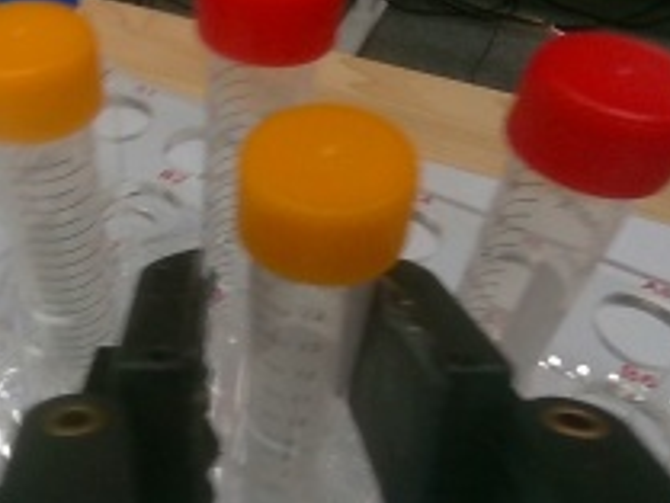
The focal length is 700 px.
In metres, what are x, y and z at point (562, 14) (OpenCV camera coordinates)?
(0.524, -0.560, 1.780)

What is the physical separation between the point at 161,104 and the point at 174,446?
0.24 metres

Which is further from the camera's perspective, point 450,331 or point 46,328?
point 46,328

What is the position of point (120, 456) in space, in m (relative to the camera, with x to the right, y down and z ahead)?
(-0.019, 0.019, 0.060)

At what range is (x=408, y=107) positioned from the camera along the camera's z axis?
0.34m

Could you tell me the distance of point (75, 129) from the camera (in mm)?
94

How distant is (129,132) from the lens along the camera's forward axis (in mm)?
271

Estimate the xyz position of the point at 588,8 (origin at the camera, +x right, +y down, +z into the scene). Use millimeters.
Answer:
(593, -584, 1818)

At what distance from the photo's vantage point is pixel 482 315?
9.5 centimetres

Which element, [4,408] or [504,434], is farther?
[4,408]

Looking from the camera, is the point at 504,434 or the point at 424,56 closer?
the point at 504,434

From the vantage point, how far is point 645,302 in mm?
249

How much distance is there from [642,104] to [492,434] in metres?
0.04

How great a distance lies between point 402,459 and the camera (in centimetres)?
8.1

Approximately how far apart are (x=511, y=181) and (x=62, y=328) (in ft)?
0.24

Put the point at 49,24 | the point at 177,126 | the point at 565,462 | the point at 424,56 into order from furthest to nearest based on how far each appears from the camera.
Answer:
the point at 424,56 > the point at 177,126 > the point at 49,24 > the point at 565,462

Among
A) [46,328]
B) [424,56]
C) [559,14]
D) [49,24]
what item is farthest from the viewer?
[559,14]

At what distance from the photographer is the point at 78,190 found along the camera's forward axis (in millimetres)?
105

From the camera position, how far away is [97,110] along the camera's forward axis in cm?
9.6

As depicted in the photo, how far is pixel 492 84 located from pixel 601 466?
1.53m

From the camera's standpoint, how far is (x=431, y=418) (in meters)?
0.07

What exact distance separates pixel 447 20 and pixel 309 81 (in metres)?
1.69

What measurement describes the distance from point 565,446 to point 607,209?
35mm
